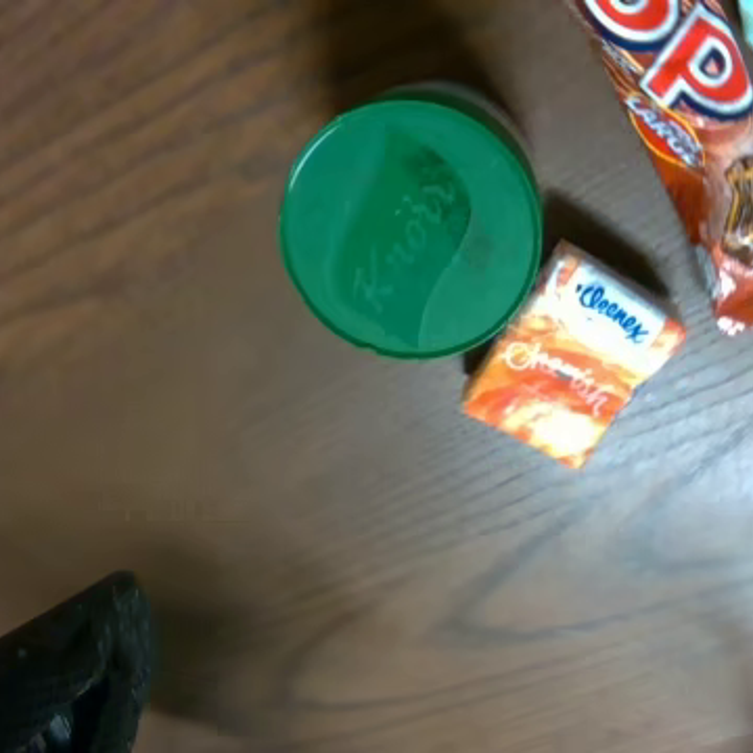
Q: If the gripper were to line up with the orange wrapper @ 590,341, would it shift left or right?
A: Right
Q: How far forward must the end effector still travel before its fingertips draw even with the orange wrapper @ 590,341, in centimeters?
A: 14.3 cm
